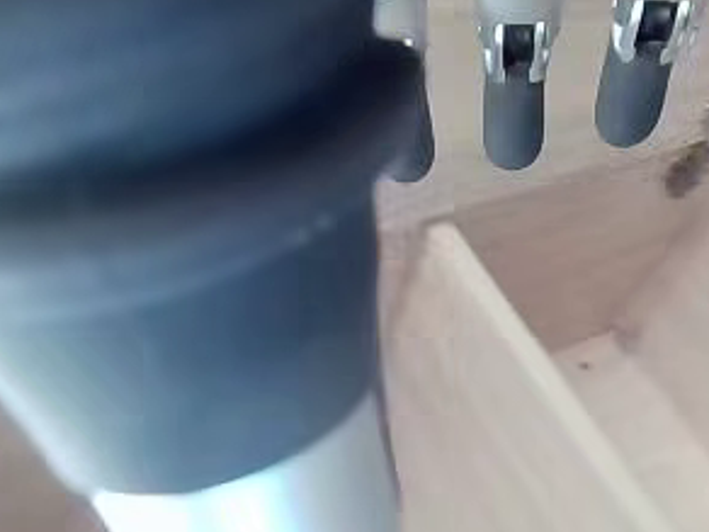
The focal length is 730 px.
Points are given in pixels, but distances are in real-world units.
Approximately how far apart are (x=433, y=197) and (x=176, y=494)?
43.9cm

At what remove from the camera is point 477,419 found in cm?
47.1

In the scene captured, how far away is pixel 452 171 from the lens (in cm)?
49.5

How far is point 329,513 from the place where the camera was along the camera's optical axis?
0.080m

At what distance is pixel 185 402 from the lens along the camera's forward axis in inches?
2.44

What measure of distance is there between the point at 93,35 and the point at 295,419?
0.125ft

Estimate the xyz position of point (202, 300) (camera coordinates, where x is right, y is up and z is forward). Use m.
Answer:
(-0.011, -0.003, 0.057)

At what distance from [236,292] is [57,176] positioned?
0.048ft

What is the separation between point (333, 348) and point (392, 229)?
0.435m

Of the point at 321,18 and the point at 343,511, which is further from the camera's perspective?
the point at 343,511

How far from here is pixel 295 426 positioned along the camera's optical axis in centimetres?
7.3

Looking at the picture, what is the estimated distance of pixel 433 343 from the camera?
1.617 feet

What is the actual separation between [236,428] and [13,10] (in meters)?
0.037

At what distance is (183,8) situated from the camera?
0.050 meters

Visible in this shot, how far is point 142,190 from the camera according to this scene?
0.054 metres

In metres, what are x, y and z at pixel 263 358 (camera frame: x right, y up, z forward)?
(-0.008, -0.008, 0.063)

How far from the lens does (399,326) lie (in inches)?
21.00

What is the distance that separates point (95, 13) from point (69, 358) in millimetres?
25

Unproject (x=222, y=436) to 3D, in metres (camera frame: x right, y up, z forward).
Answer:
(-0.012, -0.015, 0.066)

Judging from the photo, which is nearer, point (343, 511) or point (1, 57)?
point (1, 57)

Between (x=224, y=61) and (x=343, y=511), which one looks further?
(x=343, y=511)
